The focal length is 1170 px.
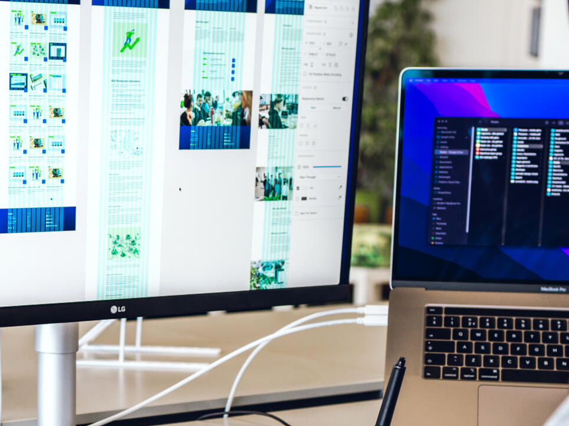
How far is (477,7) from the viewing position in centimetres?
529

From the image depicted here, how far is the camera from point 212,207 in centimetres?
130

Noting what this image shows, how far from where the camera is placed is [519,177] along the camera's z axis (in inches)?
57.4

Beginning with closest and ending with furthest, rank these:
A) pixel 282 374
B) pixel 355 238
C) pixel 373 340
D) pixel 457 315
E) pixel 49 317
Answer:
pixel 49 317 → pixel 457 315 → pixel 282 374 → pixel 373 340 → pixel 355 238

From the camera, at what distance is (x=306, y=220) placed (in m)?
1.37

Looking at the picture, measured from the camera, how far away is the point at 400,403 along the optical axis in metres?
1.37

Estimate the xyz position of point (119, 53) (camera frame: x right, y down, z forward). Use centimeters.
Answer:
(-17, -16, 121)

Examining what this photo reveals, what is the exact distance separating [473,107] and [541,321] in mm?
266

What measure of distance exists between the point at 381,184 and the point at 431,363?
399cm

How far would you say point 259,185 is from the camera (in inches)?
52.2

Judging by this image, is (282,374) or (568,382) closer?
(568,382)

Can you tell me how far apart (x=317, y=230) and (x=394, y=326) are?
16 centimetres

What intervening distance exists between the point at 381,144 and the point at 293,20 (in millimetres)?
3909

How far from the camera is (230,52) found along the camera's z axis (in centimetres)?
128

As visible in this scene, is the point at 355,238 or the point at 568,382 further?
the point at 355,238

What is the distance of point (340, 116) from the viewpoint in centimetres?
138

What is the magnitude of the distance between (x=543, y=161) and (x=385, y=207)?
397cm

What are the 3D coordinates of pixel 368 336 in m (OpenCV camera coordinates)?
(0.14, 0.21, 2.05)

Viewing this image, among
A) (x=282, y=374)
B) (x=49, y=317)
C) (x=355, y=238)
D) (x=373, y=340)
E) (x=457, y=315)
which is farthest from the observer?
(x=355, y=238)

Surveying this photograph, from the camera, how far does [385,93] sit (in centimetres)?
547

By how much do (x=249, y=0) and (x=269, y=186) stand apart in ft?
0.67

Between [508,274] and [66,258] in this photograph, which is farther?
[508,274]

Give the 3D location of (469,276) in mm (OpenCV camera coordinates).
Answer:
(223, 78, 1454)
